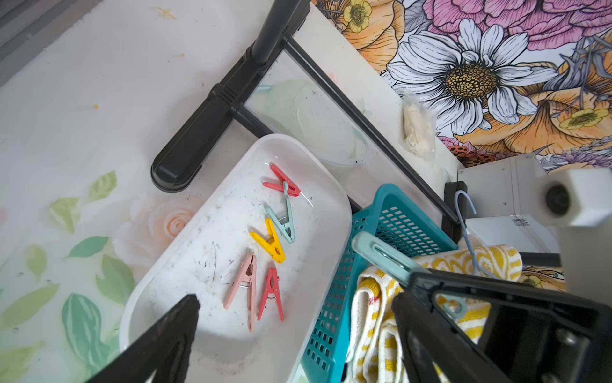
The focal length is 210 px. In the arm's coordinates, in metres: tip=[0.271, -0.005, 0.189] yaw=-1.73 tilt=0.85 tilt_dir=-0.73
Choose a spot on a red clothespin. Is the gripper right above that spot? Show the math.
Red clothespin: at (271, 289)
Spot straight below the gripper: (217, 264)
Gap right in the image ≈ 0.065 m
Gap up in the image ≈ -0.031 m
Image right, in the arm's axes = (cos(yaw), sin(yaw)) = (cos(-1.73), sin(-1.73)) = (-0.159, -0.987)
Image up, in the arm's axes = (-sin(yaw), cos(yaw)) = (0.987, -0.159)
Move = gap right × image right + gap up × image up = 0.065 × (-0.159, -0.987) + (-0.031) × (0.987, -0.159) = (-0.041, -0.059) m
Goal = tip + move = (0.271, -0.005) + (-0.041, -0.059) = (0.230, -0.064) m
Length of the move = √((-0.041)² + (-0.059)²) = 0.072 m
Lined up (within 0.02 m)? 0.072 ≥ 0.02, so no
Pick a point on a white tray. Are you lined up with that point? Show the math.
White tray: at (232, 355)
Spot straight below the gripper: (217, 264)
Gap right in the image ≈ 0.023 m
Gap up in the image ≈ -0.092 m
Image right, in the arm's axes = (cos(yaw), sin(yaw)) = (cos(-1.73), sin(-1.73)) = (-0.159, -0.987)
Image up, in the arm's axes = (-sin(yaw), cos(yaw)) = (0.987, -0.159)
Move = gap right × image right + gap up × image up = 0.023 × (-0.159, -0.987) + (-0.092) × (0.987, -0.159) = (-0.094, -0.008) m
Goal = tip + move = (0.271, -0.005) + (-0.094, -0.008) = (0.177, -0.013) m
Length of the move = √((-0.094)² + (-0.008)²) = 0.094 m
Lined up (within 0.02 m)? 0.094 ≥ 0.02, so no
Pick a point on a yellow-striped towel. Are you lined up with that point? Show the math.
Yellow-striped towel: at (375, 362)
Spot straight below the gripper: (217, 264)
Gap right in the image ≈ 0.125 m
Gap up in the image ≈ -0.079 m
Image right, in the arm's axes = (cos(yaw), sin(yaw)) = (cos(-1.73), sin(-1.73)) = (-0.159, -0.987)
Image up, in the arm's axes = (-sin(yaw), cos(yaw)) = (0.987, -0.159)
Move = gap right × image right + gap up × image up = 0.125 × (-0.159, -0.987) + (-0.079) × (0.987, -0.159) = (-0.098, -0.111) m
Goal = tip + move = (0.271, -0.005) + (-0.098, -0.111) = (0.173, -0.116) m
Length of the move = √((-0.098)² + (-0.111)²) = 0.148 m
Lined up (within 0.02 m)? 0.148 ≥ 0.02, so no
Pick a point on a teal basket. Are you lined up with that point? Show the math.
Teal basket: at (392, 218)
Spot straight below the gripper: (217, 264)
Gap right in the image ≈ 0.233 m
Gap up in the image ≈ 0.052 m
Image right, in the arm's axes = (cos(yaw), sin(yaw)) = (cos(-1.73), sin(-1.73)) = (-0.159, -0.987)
Image up, in the arm's axes = (-sin(yaw), cos(yaw)) = (0.987, -0.159)
Move = gap right × image right + gap up × image up = 0.233 × (-0.159, -0.987) + 0.052 × (0.987, -0.159) = (0.014, -0.238) m
Goal = tip + move = (0.271, -0.005) + (0.014, -0.238) = (0.285, -0.243) m
Length of the move = √(0.014² + (-0.238)²) = 0.238 m
Lined up (within 0.02 m)? 0.238 ≥ 0.02, so no
